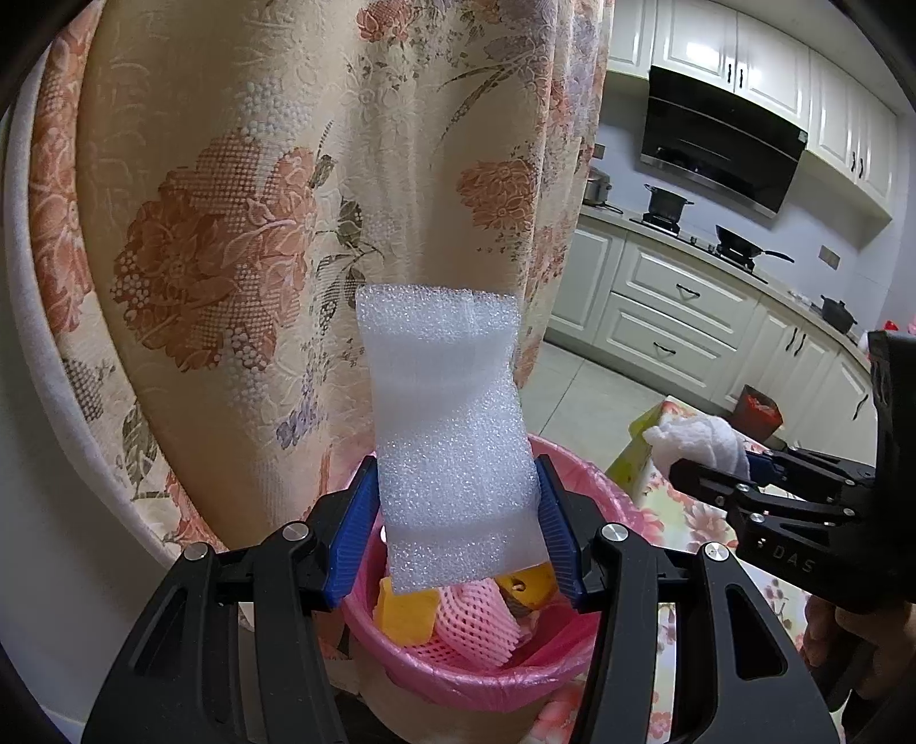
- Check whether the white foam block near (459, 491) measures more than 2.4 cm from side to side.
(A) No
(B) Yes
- B
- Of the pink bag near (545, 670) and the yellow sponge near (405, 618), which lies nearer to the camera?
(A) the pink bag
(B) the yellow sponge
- A
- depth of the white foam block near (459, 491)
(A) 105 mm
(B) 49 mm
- A
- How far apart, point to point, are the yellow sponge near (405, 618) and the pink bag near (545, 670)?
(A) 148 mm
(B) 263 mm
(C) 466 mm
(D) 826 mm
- A
